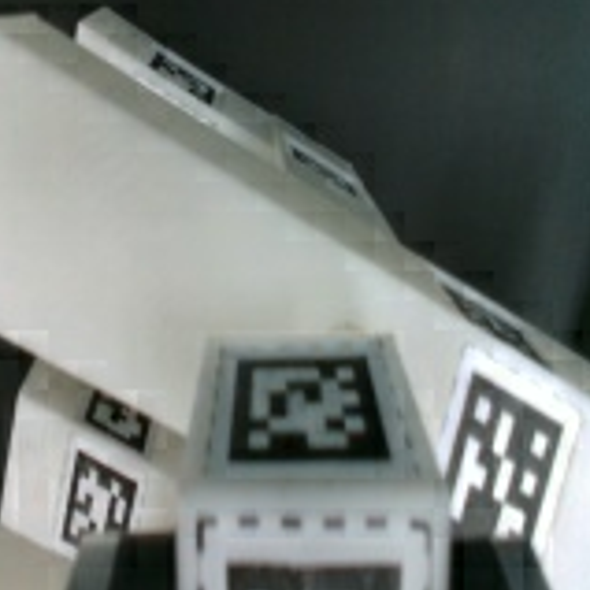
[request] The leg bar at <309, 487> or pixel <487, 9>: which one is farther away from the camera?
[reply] pixel <487, 9>
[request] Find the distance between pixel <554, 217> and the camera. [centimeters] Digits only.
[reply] 21.8
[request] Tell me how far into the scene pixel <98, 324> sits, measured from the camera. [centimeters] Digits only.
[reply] 11.0
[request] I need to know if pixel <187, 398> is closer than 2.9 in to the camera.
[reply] No.
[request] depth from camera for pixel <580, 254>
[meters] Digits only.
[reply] 0.221
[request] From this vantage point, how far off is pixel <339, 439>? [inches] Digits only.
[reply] 2.9
